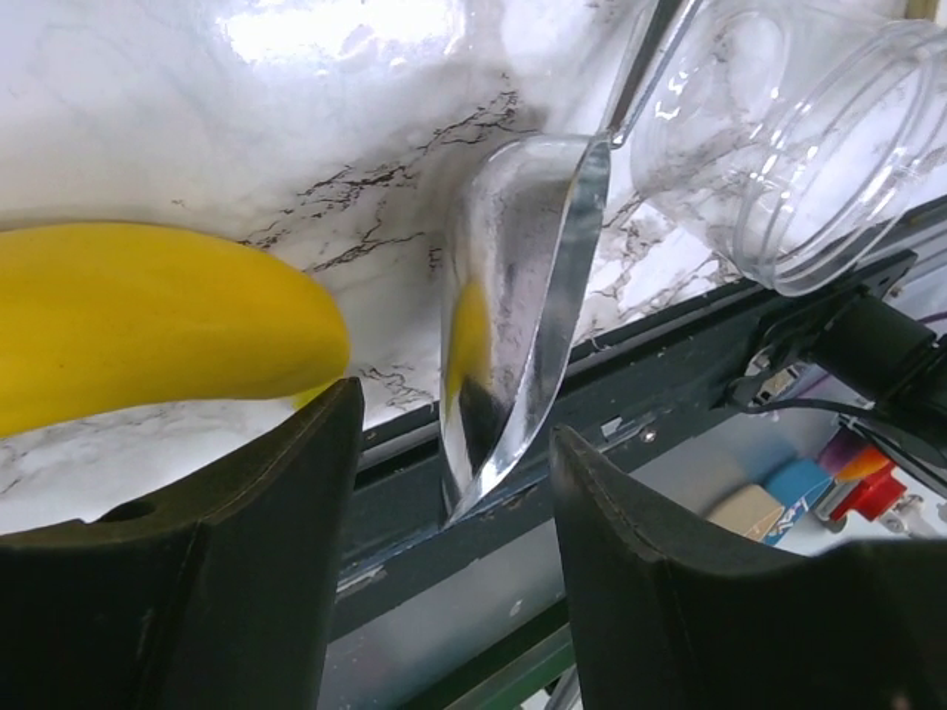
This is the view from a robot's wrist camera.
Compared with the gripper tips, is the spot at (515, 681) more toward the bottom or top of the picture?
bottom

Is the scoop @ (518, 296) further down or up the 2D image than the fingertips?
up

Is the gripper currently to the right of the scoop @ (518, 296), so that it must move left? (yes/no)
no

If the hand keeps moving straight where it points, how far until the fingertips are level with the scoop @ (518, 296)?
1.2 cm

